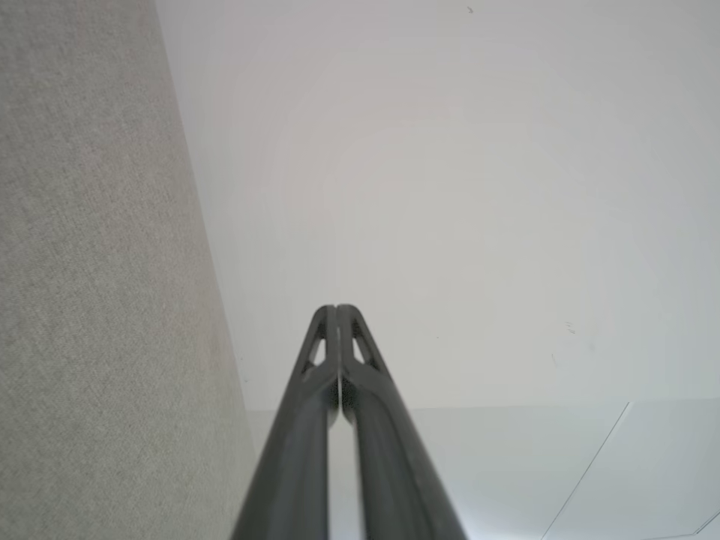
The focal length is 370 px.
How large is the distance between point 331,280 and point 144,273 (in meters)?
0.412

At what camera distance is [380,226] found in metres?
0.594

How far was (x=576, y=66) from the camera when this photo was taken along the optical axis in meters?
0.448

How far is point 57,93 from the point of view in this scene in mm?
176

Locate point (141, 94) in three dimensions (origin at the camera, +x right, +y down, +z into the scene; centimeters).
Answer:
(-16.5, -13.3, 26.2)

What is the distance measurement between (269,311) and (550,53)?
1.942ft

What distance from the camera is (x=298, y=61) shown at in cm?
47.2

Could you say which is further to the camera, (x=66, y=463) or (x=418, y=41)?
(x=418, y=41)

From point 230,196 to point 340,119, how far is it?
0.213m

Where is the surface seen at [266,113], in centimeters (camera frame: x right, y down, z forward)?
(-13.3, -22.3, 50.8)

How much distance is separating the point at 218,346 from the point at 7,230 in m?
0.299

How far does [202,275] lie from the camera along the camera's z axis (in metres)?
0.385

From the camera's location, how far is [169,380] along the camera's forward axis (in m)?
0.293

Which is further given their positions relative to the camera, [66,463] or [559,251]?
[559,251]

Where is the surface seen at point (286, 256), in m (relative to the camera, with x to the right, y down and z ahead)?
(-0.129, -0.026, 0.635)

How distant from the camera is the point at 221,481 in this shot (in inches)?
16.87

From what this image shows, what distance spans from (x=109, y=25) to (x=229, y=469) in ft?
1.596

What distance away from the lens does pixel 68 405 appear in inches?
7.25

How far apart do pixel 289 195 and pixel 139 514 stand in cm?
43.7

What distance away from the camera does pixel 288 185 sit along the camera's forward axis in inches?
22.24

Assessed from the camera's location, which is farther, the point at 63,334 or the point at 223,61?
the point at 223,61
